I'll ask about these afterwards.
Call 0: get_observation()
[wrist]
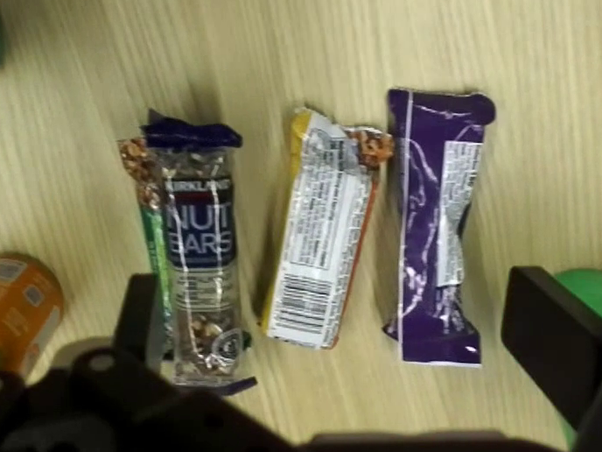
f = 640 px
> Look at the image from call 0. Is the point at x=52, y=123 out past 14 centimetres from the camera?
yes
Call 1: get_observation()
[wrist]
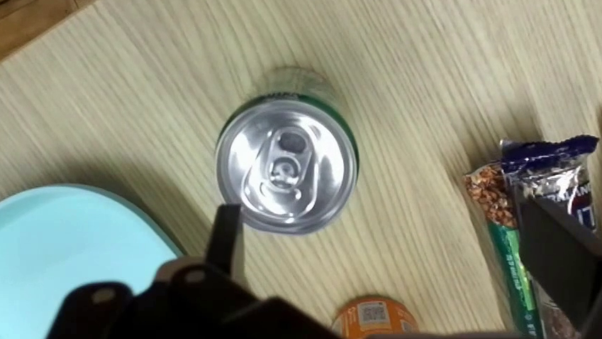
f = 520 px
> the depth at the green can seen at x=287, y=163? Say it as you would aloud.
nineteen centimetres
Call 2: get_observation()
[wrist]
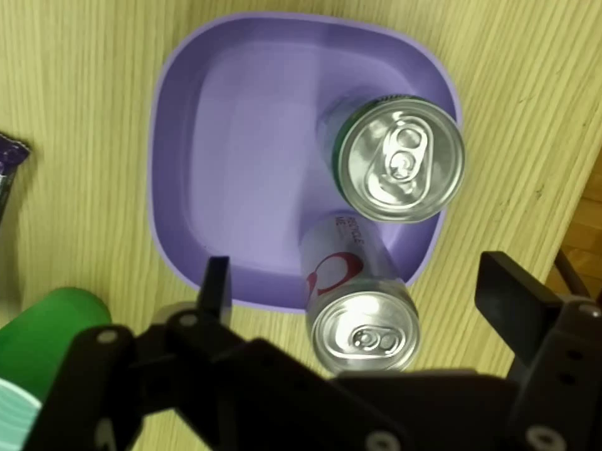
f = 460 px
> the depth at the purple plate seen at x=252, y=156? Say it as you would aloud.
thirty centimetres
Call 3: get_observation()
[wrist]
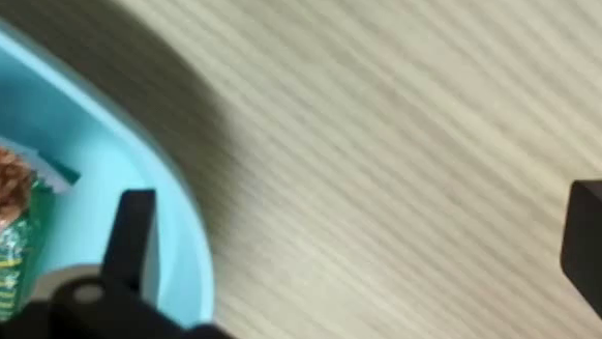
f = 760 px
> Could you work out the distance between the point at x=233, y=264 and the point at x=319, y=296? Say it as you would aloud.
three centimetres
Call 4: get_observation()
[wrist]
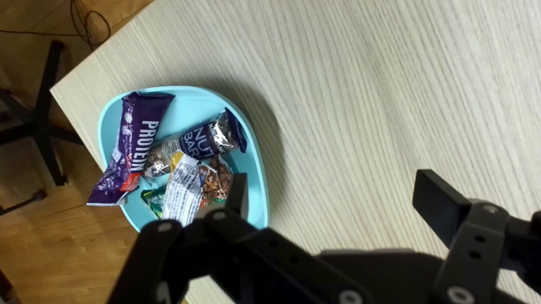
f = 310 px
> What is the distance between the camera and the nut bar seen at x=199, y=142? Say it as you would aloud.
twenty-nine centimetres
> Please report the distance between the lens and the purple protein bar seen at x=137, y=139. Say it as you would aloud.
thirty centimetres
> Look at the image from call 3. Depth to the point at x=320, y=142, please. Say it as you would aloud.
twenty-three centimetres
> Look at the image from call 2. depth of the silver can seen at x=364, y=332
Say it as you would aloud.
twenty-two centimetres
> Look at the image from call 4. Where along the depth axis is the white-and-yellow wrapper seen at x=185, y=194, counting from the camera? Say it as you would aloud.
twenty-eight centimetres
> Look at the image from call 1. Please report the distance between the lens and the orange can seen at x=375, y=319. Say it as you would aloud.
thirty-one centimetres
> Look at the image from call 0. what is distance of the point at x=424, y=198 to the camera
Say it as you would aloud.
thirty-two centimetres
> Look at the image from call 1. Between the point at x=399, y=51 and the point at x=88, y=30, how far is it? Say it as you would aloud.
seventeen centimetres
